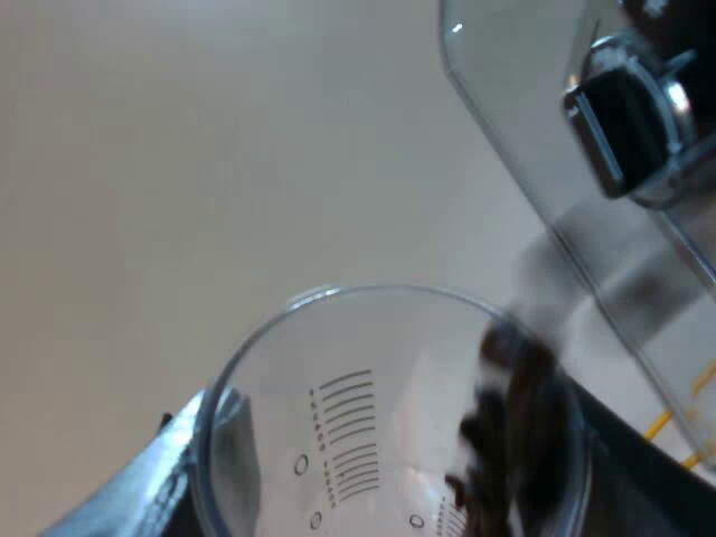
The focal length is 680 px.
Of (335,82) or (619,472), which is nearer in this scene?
(619,472)

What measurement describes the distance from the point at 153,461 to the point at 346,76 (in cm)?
67.6

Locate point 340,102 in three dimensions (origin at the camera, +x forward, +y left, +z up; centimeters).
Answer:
(71.4, 2.8, 19.3)

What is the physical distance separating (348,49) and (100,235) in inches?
12.59

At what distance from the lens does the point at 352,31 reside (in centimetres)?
72.7

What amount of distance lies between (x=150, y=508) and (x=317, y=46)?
69.0 cm

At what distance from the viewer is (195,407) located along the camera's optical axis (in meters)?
0.10

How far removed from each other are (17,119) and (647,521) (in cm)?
65.3

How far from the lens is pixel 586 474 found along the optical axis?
3.60 inches

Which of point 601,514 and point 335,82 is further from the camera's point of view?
point 335,82

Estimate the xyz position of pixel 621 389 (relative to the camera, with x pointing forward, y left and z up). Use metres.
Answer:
(0.813, -0.303, -0.124)

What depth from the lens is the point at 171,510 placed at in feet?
0.26

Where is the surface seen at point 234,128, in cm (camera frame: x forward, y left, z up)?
(67.3, 13.1, 15.6)

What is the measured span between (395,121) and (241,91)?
0.545 ft

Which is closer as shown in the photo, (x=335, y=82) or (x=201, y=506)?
(x=201, y=506)

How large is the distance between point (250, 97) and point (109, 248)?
204 mm

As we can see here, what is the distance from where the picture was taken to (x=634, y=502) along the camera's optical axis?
7.9cm

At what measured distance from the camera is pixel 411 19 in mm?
752

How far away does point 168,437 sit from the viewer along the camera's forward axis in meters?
0.10

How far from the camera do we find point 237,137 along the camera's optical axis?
67.3 centimetres

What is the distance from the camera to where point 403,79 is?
2.432ft
